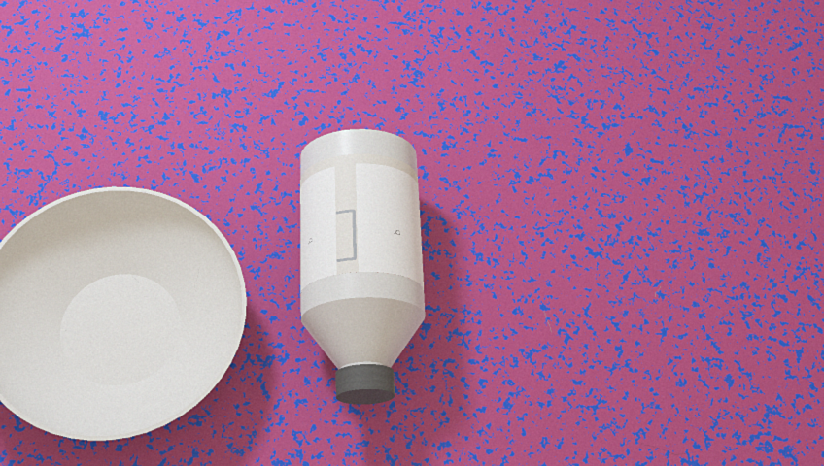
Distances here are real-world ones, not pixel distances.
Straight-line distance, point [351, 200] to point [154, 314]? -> 12.9cm
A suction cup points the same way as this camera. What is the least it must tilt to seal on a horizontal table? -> 25 degrees
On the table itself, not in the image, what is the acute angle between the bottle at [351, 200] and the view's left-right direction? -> 87 degrees
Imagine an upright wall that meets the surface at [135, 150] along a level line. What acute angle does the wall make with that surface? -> 90 degrees
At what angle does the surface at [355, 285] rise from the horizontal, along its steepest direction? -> 11 degrees
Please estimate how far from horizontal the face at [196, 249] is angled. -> 44 degrees
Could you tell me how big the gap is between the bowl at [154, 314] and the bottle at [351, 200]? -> 2.8cm
